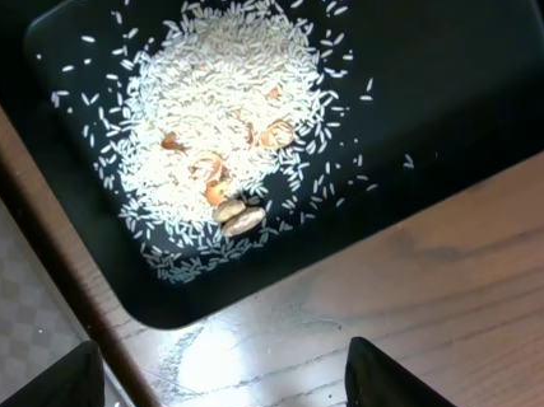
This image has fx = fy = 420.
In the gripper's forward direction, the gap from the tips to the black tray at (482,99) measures 160 millimeters.
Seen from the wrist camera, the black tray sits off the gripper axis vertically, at 40 millimeters up.
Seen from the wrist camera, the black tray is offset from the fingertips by 143 millimeters to the right.
